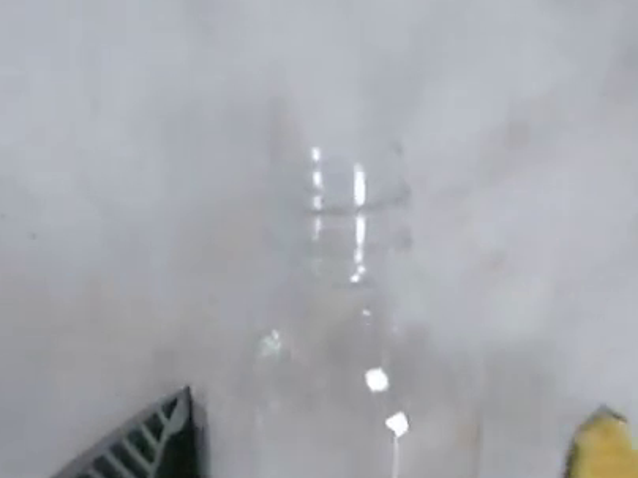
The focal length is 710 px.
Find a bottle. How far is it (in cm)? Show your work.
Location: (345, 428)
Edges: (213, 412), (472, 412)
Size in the image = 472 - 213 = 259 px
Real size ≈ 4.7 cm
Depth = focal length × real size / size in the image = 710 × 4.7 / 259 = 12.9 cm
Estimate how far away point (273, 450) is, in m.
0.128
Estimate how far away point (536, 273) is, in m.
0.122
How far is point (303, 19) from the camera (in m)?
0.110
